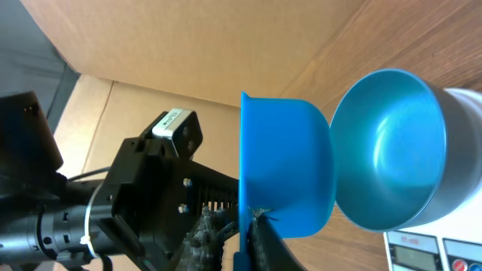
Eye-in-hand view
Which one is less deep in the scene, the small blue scoop near (287, 168) or the white scale near (437, 245)? Answer in JSON.
Answer: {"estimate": "small blue scoop"}
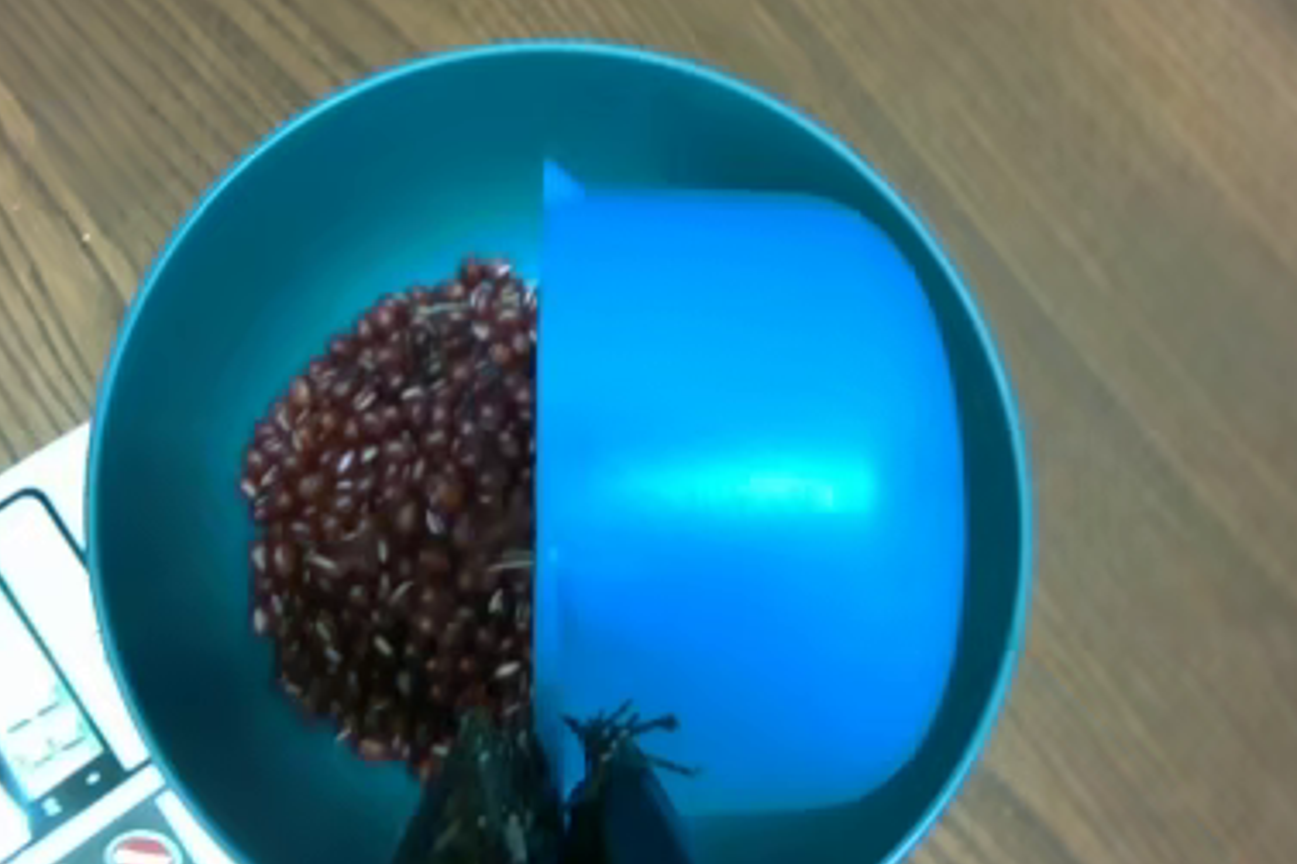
Which one is less deep in the scene, the bowl near (383, 187) or the small blue scoop near (748, 421)? Answer in JSON.
Answer: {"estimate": "small blue scoop"}
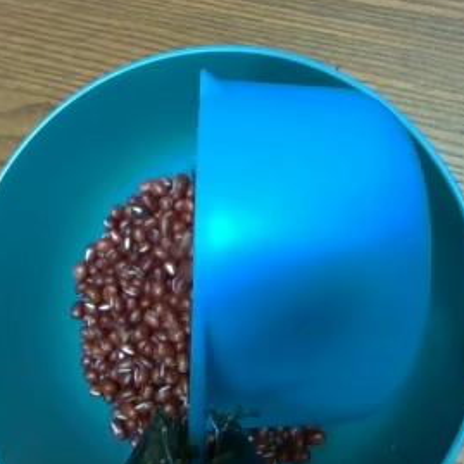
Which one is less deep in the scene, the small blue scoop near (311, 202) or the bowl near (112, 140)? Answer in JSON.
Answer: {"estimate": "small blue scoop"}
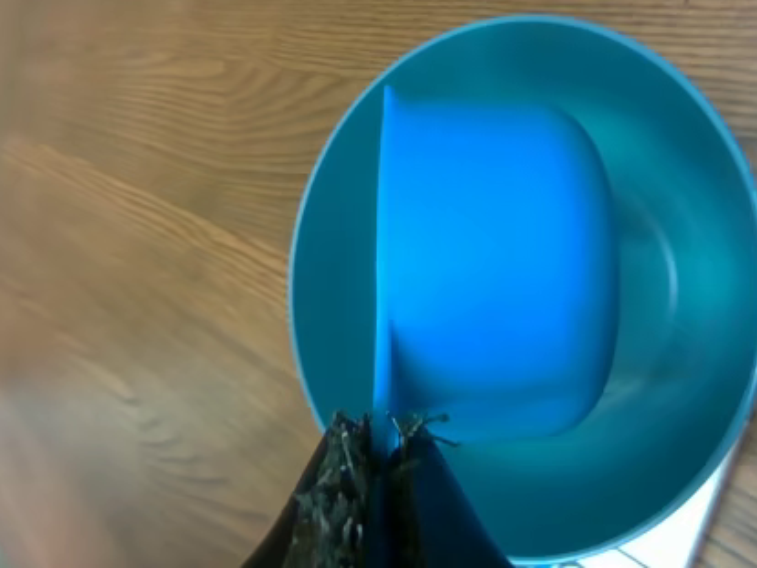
Which one is less deep in the scene, the blue bowl near (575, 488) or the scoop near (498, 245)? Answer in JSON.
Answer: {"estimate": "scoop"}
